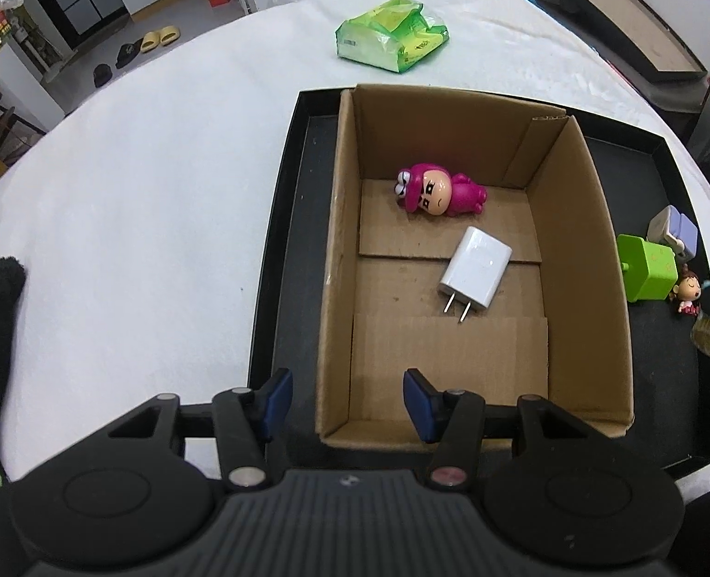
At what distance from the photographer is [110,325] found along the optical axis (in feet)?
0.839

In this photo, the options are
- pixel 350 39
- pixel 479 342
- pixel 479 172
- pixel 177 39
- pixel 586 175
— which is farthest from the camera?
pixel 177 39

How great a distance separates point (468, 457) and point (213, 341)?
219mm

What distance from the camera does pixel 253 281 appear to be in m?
0.254

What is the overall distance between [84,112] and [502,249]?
0.653 m

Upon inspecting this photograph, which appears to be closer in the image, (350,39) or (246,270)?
(246,270)

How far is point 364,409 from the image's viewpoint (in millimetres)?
208

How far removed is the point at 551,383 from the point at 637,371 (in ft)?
0.323

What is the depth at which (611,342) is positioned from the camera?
0.141 metres

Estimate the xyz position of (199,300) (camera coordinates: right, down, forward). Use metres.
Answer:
(-0.123, 0.009, 0.254)

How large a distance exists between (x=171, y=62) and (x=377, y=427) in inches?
22.58

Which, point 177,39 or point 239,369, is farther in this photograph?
point 177,39

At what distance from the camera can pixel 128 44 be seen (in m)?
1.166

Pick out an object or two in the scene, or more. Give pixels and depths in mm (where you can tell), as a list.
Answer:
- open cardboard box [343,263]
- black tray [283,245]: 254 mm
- white charger [475,268]: 210 mm
- white-covered table [144,194]: 303 mm

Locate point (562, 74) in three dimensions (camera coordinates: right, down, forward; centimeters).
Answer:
(26.8, -27.6, 31.9)

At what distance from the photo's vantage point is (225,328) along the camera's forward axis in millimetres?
244

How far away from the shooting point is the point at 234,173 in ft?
0.973

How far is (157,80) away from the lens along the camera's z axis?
0.384m
